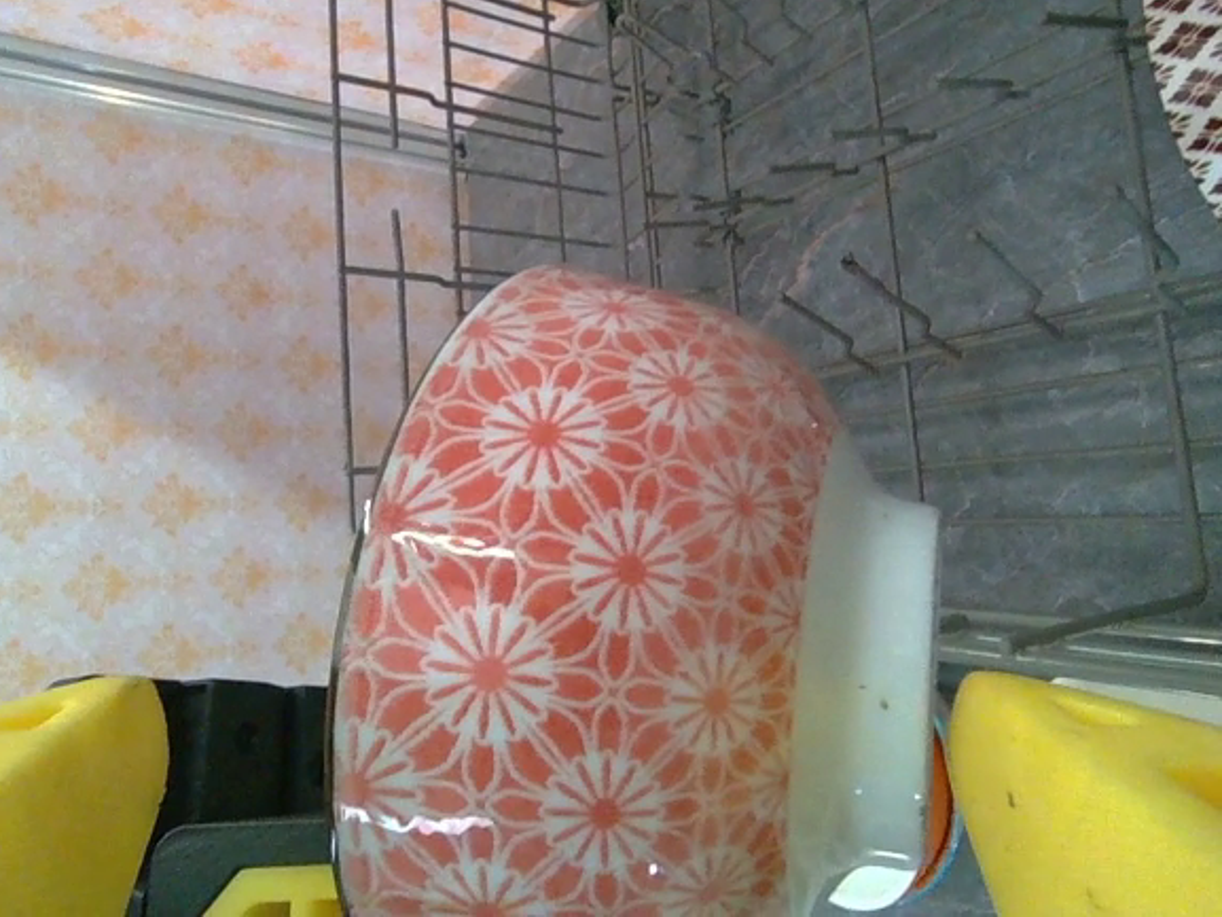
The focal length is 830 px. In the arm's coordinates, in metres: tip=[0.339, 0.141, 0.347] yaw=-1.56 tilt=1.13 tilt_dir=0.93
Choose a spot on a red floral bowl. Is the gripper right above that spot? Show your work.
Red floral bowl: at (570, 636)
Where the gripper would land: (556, 713)
Offset right in the picture ≈ 0.010 m
Offset up in the picture ≈ 0.010 m
Picture right, in the arm's axes = (cos(yaw), sin(yaw)) = (cos(-1.56), sin(-1.56)) = (0.011, -1.000)
Picture up, in the arm's axes = (-sin(yaw), cos(yaw)) = (1.000, 0.011)
Move = offset right · picture right + offset up · picture up = 0.010 · (0.011, -1.000) + 0.010 · (1.000, 0.011) = (0.010, -0.010) m
New position = tip + move = (0.339, 0.141) + (0.010, -0.010) = (0.349, 0.131) m
Length of the move = √(0.010² + (-0.010)²) = 0.014 m
Lined up (within 0.02 m)? 0.014 < 0.02, so yes
